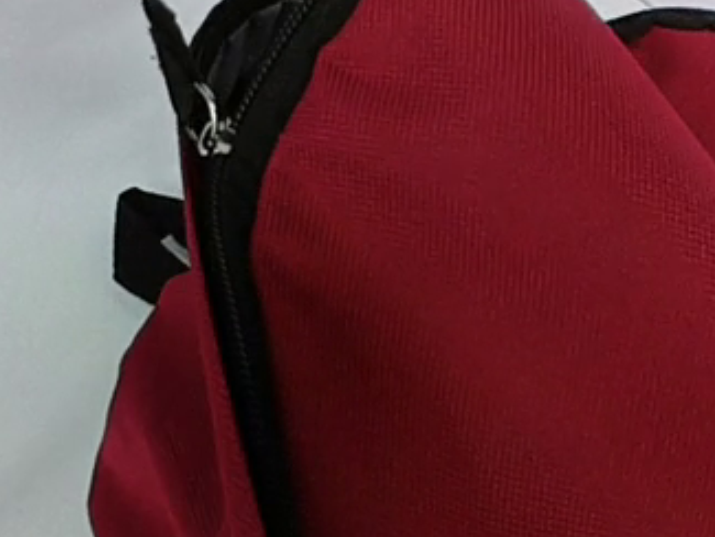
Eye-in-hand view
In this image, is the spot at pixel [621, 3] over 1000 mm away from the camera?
no
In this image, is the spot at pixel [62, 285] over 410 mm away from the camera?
no
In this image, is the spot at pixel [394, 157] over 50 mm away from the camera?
yes
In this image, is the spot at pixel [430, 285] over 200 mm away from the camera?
no
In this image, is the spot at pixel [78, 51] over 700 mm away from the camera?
no
